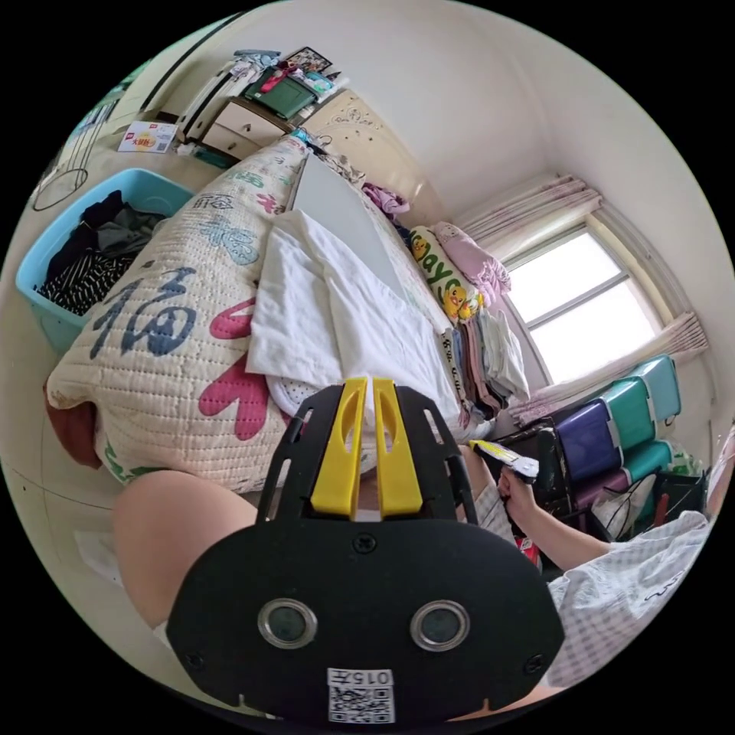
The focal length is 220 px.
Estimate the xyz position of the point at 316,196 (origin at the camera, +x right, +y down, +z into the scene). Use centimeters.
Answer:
(-15.4, -51.3, 48.1)

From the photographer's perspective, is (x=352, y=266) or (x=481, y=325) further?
(x=481, y=325)

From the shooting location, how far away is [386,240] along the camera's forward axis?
41.54 inches

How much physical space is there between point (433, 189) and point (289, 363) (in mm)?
2725

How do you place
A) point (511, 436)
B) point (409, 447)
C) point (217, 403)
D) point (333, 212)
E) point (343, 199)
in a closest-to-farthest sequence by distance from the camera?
point (409, 447), point (217, 403), point (333, 212), point (343, 199), point (511, 436)

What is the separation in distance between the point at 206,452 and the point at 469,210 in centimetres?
310.9

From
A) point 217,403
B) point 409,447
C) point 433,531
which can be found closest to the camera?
point 433,531

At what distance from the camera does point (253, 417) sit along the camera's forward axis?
6.20 inches

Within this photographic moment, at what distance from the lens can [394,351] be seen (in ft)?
1.181

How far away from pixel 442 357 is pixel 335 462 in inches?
29.85

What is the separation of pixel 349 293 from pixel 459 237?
1685mm

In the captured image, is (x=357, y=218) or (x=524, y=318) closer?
(x=357, y=218)

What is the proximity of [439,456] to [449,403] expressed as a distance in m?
0.479

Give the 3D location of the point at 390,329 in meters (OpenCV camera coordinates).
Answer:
(0.036, -0.081, 0.378)

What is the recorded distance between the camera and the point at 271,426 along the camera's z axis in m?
0.175

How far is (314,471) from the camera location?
70mm

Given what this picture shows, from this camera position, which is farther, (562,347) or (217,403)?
(562,347)

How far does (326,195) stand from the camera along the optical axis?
22.24 inches

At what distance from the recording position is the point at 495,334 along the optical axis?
2.772 ft

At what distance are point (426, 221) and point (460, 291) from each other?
1.425 m

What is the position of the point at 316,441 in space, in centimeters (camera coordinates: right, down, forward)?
(-2.1, 2.6, 8.2)

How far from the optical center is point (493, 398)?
81.7cm

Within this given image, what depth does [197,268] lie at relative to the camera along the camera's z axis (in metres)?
0.144
